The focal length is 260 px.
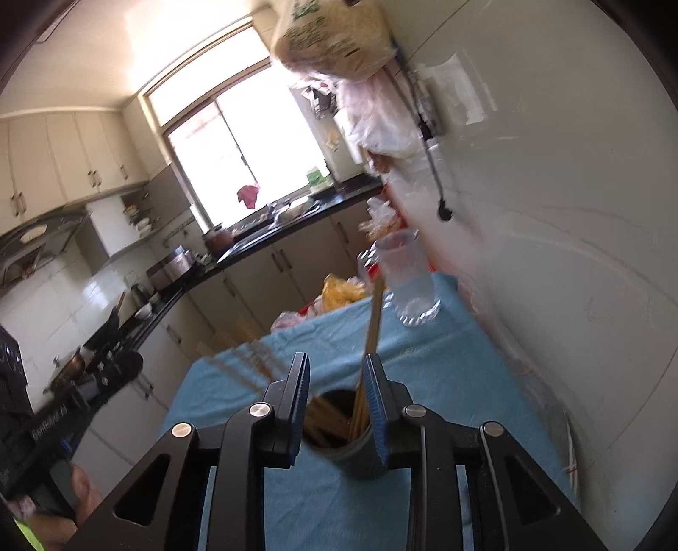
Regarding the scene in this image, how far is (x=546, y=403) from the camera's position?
31.1 cm

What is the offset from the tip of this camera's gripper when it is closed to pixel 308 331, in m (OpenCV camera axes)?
(-0.057, 0.046, 0.438)

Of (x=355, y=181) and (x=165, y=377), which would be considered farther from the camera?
(x=355, y=181)

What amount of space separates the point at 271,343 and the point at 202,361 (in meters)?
0.252

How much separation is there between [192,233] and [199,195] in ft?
1.097

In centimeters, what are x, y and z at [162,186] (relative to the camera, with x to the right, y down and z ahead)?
(-143.9, -89.3, 169.5)

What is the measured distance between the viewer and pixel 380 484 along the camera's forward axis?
0.234m

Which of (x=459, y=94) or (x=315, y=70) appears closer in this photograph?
(x=459, y=94)

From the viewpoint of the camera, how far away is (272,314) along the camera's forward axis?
5.455 ft

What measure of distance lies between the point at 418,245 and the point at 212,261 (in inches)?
67.83

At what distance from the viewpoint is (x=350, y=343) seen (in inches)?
18.69

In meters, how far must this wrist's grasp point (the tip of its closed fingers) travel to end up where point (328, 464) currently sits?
0.240

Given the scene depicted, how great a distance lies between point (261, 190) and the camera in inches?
73.92

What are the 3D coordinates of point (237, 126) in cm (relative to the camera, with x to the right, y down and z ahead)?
(-75.2, -130.5, 163.0)

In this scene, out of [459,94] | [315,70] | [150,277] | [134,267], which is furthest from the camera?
[134,267]

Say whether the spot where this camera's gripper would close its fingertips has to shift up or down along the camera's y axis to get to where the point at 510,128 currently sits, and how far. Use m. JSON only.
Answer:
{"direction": "up", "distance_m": 0.244}

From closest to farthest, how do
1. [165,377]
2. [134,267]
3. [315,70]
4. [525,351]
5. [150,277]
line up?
[315,70] < [525,351] < [165,377] < [150,277] < [134,267]

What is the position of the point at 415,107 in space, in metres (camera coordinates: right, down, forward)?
(0.162, -0.372, 0.403)

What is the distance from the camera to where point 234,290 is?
62.01 inches

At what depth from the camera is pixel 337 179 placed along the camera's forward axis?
1720mm

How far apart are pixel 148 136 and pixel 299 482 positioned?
8.219 feet

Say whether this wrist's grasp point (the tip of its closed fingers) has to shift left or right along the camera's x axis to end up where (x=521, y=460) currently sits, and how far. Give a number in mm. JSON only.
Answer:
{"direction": "right", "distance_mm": 51}

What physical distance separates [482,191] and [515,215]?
93 mm

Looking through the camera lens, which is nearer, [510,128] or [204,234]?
[510,128]

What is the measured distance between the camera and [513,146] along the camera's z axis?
0.236 m

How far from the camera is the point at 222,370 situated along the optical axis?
57.8 cm

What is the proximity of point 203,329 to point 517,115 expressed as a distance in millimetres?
1855
